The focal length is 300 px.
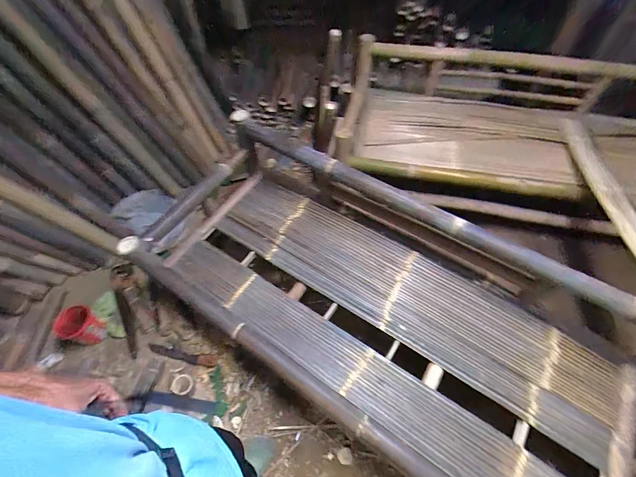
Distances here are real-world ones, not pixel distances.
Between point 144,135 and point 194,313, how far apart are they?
97.9cm

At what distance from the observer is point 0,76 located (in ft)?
3.67

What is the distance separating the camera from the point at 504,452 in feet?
2.76

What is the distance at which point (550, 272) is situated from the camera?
99.9cm

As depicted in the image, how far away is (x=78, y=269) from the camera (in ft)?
4.78

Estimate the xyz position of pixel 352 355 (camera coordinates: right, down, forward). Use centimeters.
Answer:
(11.3, 38.4, 98.2)

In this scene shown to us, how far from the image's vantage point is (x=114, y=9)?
4.194ft

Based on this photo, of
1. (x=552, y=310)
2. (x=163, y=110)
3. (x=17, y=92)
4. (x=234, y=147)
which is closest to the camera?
(x=552, y=310)

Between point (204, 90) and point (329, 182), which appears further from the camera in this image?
point (204, 90)

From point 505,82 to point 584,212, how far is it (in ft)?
2.79

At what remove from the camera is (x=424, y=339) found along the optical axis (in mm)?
1013

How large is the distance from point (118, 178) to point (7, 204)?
45.9 centimetres

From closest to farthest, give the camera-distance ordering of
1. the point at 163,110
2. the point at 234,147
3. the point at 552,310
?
the point at 552,310 → the point at 163,110 → the point at 234,147

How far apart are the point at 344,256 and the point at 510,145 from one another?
3.670ft

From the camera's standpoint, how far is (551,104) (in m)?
1.72

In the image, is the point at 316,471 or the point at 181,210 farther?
the point at 181,210

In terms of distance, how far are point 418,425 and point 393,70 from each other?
1.92m

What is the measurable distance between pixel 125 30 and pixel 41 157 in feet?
2.17

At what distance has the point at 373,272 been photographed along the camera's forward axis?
3.762ft

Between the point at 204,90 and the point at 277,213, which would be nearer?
the point at 277,213

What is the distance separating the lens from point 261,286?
113.2 cm

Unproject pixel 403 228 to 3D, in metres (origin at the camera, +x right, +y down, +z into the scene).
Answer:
(0.333, -0.037, 1.170)

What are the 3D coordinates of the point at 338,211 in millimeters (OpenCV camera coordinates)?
(89, -113, 1280)
